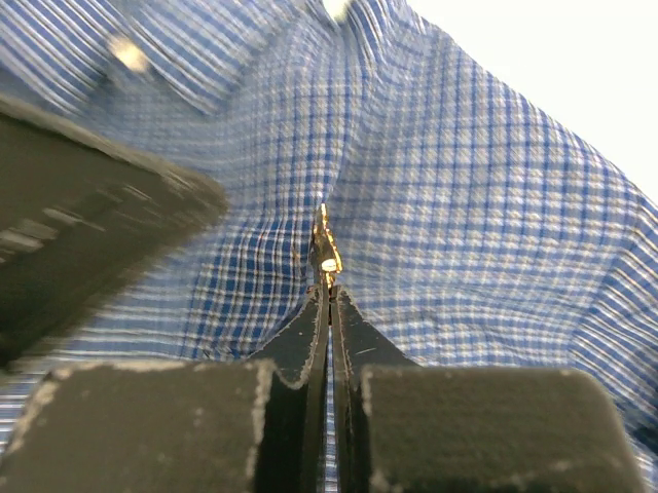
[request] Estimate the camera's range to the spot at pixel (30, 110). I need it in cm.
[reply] 8.8 cm
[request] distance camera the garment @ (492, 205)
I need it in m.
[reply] 0.169 m
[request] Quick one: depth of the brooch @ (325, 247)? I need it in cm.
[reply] 14.4 cm
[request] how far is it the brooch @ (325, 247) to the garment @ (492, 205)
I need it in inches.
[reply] 3.0 in
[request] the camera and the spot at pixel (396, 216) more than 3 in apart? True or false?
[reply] true
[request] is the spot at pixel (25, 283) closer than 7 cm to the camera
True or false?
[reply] false
